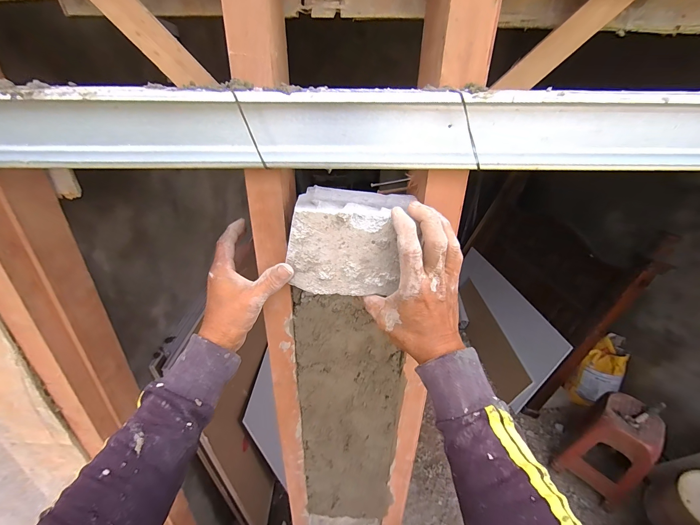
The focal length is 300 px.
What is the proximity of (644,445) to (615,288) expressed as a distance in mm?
818

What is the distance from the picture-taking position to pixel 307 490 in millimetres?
634

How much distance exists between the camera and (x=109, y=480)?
0.870 feet

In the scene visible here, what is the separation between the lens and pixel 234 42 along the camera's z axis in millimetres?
288

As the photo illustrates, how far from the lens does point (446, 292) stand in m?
0.330

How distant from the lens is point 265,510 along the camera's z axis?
1503mm

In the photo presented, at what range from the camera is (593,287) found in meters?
1.988

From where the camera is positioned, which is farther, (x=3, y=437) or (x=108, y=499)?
(x=3, y=437)

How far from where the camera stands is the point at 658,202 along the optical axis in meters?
1.908

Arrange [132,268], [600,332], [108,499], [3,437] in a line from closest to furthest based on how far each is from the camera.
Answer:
[108,499] → [3,437] → [132,268] → [600,332]

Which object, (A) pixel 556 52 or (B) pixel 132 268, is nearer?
(A) pixel 556 52

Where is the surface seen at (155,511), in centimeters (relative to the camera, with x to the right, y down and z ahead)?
(-17.9, 23.1, 28.0)

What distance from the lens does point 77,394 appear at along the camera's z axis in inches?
19.56

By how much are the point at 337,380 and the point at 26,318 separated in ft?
1.473

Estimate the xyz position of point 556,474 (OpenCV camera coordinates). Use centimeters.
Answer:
(122.2, 126.0, 179.7)

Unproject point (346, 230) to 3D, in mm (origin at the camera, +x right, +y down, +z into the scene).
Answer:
(-4, -35, 332)

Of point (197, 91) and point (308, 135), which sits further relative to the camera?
point (308, 135)

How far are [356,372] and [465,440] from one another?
219 mm

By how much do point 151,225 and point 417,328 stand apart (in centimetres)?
98.9

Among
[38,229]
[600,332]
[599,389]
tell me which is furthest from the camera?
[599,389]

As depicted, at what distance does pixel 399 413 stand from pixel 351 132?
0.463 metres

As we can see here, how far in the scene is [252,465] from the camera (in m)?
1.443

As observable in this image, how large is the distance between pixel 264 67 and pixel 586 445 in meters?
2.337
